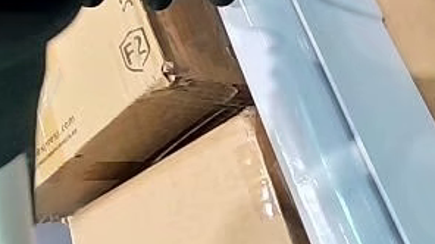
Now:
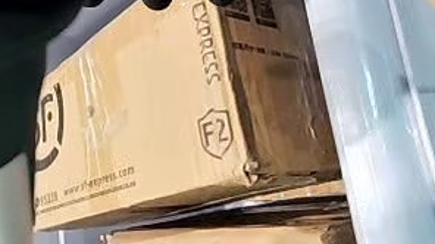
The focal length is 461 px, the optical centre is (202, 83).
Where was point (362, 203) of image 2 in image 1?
moved
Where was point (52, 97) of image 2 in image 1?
hidden
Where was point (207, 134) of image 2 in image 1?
moved
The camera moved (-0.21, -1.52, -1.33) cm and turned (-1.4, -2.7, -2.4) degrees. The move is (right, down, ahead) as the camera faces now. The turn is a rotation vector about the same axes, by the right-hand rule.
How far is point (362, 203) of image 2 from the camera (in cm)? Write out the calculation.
In image 1: it moved, so can't triangulate
Depth by eye ≈ 16.6 cm
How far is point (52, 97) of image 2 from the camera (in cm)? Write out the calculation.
In image 1: hidden, so can't triangulate
Depth by eye ≈ 39.4 cm
